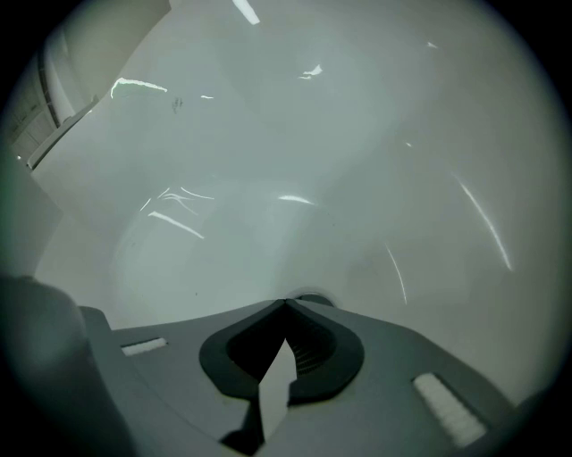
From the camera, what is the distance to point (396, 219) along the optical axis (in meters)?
0.15

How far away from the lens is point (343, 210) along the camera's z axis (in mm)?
186

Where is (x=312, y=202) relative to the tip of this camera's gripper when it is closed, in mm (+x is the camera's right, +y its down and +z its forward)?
(48, -98, 101)

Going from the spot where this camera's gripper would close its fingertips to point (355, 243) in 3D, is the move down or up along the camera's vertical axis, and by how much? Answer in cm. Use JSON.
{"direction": "up", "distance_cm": 3.6}

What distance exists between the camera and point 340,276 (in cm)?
16.9

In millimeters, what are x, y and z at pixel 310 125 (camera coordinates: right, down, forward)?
(34, -149, 160)

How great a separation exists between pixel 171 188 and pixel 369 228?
0.53 m

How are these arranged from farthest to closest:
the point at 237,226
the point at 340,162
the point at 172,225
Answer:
the point at 172,225
the point at 237,226
the point at 340,162

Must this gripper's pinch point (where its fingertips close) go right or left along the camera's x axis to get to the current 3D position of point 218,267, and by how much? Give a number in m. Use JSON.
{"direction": "left", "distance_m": 0.104}

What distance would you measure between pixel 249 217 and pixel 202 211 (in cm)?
12.6

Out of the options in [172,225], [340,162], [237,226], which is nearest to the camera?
[340,162]

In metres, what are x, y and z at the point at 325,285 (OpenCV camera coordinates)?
(0.052, 0.073, 0.168)

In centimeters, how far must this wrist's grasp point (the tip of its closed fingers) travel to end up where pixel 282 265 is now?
8.1

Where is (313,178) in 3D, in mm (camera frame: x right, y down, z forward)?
(43, -84, 203)

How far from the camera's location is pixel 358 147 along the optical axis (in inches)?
5.98

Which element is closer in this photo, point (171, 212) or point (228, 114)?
point (228, 114)

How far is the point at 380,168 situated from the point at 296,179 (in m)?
0.13

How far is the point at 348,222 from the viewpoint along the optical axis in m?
0.18

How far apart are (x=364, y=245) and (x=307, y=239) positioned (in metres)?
0.08

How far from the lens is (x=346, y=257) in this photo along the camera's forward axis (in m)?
0.17

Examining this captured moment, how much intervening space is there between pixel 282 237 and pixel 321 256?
0.06m

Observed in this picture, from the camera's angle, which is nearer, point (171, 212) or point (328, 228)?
point (328, 228)

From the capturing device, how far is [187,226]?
0.851ft

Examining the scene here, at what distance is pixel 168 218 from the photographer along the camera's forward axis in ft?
0.97

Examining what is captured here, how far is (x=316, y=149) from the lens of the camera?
0.18m

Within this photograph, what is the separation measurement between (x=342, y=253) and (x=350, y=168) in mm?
121
